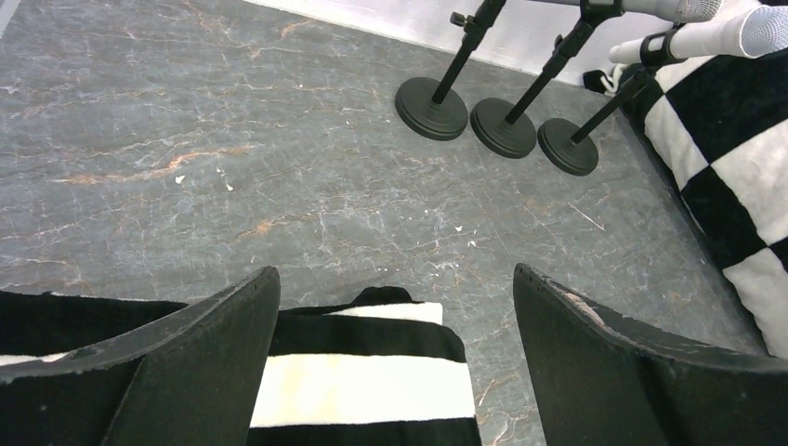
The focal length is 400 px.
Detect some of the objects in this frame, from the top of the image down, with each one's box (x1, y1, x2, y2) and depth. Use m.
1. microphone stand: [395, 0, 506, 141]; 0.566 m
2. microphone stand: [470, 0, 624, 159]; 0.605 m
3. microphone: [609, 6, 788, 65]; 0.397 m
4. microphone stand: [538, 30, 686, 176]; 0.642 m
5. black and white checkered cushion: [628, 55, 788, 358]; 0.612 m
6. black and white striped cloth: [247, 287, 481, 446]; 0.343 m

